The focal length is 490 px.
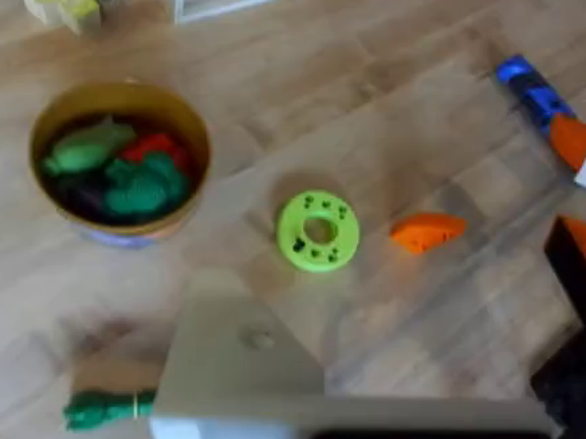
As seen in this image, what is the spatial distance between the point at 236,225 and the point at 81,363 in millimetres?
189

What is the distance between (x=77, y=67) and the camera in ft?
1.74

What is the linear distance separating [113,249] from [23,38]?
0.25m

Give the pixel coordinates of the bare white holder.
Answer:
(238, 359)

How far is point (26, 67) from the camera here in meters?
0.52

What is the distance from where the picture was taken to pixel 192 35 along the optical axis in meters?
0.58

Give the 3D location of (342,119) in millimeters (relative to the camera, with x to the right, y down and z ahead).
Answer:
(61, -121, 592)

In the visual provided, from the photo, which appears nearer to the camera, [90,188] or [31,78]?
[90,188]

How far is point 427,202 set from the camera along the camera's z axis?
1.912 ft

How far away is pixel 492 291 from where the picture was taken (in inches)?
22.31

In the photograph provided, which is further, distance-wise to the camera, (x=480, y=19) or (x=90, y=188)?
(x=480, y=19)

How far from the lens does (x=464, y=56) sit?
0.69 meters

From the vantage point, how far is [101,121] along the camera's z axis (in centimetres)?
45.4

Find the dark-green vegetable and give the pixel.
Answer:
(103, 411)

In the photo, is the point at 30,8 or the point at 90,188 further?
the point at 30,8

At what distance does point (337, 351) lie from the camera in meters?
0.49

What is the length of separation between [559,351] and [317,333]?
30.6 centimetres

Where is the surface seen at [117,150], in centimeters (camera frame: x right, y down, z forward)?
(-15.2, -6.0, 43.5)

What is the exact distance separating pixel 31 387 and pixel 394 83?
520mm

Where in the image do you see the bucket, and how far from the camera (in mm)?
[130, 232], 387 mm
